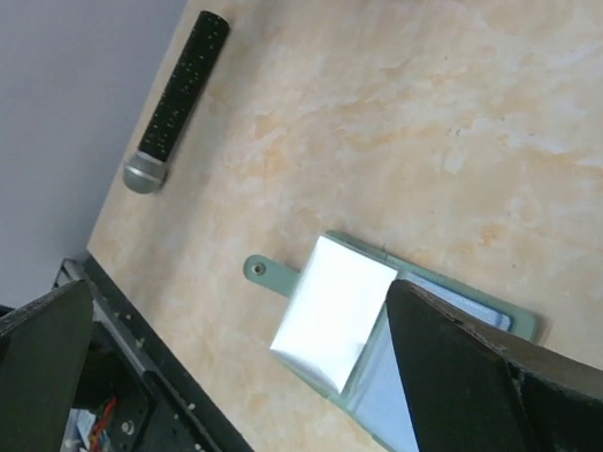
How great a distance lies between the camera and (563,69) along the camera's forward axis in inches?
11.53

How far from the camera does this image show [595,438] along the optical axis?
0.213 ft

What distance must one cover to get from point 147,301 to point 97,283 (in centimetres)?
16.6

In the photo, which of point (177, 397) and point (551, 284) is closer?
point (551, 284)

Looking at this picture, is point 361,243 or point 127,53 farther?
point 127,53

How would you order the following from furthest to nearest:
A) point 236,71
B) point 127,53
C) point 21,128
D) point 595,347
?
point 127,53, point 21,128, point 236,71, point 595,347

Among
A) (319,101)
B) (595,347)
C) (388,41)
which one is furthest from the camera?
(319,101)

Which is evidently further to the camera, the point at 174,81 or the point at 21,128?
the point at 21,128

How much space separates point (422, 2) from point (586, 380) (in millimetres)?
363

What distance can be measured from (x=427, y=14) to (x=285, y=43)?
6.54 inches

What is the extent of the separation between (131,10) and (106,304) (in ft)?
1.472

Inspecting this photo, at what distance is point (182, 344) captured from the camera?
18.81 inches

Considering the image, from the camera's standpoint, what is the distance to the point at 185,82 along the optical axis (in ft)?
1.897

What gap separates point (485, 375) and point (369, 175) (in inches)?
11.28

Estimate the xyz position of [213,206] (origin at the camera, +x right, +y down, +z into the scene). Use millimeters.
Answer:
(-93, -20, 511)

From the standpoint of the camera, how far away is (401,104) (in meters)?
0.371

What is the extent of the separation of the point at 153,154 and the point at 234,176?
0.138 meters

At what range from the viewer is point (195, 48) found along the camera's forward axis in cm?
57.7

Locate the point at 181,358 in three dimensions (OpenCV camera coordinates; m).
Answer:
(-0.117, 0.128, 0.473)

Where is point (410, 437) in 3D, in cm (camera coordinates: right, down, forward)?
(5.8, 11.6, 27.9)

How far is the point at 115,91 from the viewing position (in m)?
0.757

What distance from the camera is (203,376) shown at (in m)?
0.442

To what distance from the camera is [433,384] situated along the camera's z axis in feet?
0.382
